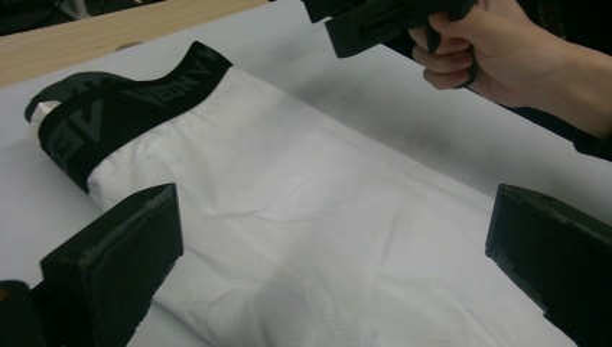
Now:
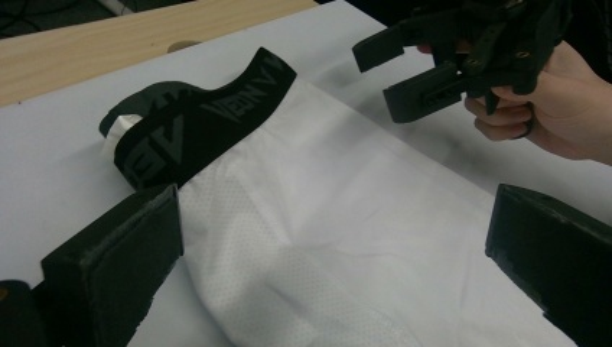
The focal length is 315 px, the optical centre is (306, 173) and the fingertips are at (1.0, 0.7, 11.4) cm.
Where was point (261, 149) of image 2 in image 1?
[188, 130]
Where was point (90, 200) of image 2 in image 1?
[23, 186]
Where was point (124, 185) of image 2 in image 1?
[56, 170]
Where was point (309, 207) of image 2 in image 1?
[236, 180]
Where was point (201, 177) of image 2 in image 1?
[119, 153]
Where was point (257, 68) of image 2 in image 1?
[192, 60]
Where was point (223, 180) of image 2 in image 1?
[143, 156]
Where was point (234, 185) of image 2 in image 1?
[156, 161]
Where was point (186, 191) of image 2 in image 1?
[105, 166]
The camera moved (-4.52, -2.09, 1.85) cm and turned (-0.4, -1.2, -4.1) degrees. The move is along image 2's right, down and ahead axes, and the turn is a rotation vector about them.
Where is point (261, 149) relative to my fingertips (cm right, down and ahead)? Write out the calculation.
Same point in image 1: (188, 130)
Lens distortion: small
With the camera's turn undone = (188, 130) rotated by (0.4, 1.2, 4.1) degrees = (199, 120)
Parallax in x = 199 - 261 = -62 px
Pixels from centre = 199 - 306 = -107 px
Depth = (focal length * move right - pixels from centre * move ahead) / parallax = (315 * (-4.52) - (-107) * 1.85) / (-62) = (-1423.8 - (-197.95)) / (-62) = -1225.85 / (-62) = 19.8 cm
Right of the camera = (x - centre x) * depth / focal length = (261 - 306) * 19.8 / 315 = -2.8 cm
Down from the camera = (y - centre y) * depth / focal length = (149 - 173) * 19.8 / 315 = -1.5 cm
From the fingertips = (right, down, depth) - fingertips = (-2.8, -1.5, 19.8) - (1.0, 0.7, 11.4) = (-3.8, -2.2, 8.4) cm
Between the fingers? no
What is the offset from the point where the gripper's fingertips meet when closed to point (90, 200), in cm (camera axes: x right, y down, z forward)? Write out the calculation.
Same point in image 1: (23, 186)
Lens distortion: small
With the camera's turn undone = (23, 186) rotated by (0.4, 1.2, 4.1) degrees = (35, 164)
Parallax in x = 35 - 90 = -55 px
Pixels from centre = 35 - 306 = -271 px
Depth = (focal length * move right - pixels from centre * move ahead) / parallax = (315 * (-4.52) - (-271) * 1.85) / (-55) = (-1423.8 - (-501.35)) / (-55) = -922.45 / (-55) = 16.8 cm
Right of the camera ~ -11.7 cm
Down from the camera ~ 1.4 cm
From the fingertips = (right, down, depth) - fingertips = (-11.7, 1.4, 16.8) - (1.0, 0.7, 11.4) = (-12.7, 0.7, 5.4) cm
Between the fingers? no
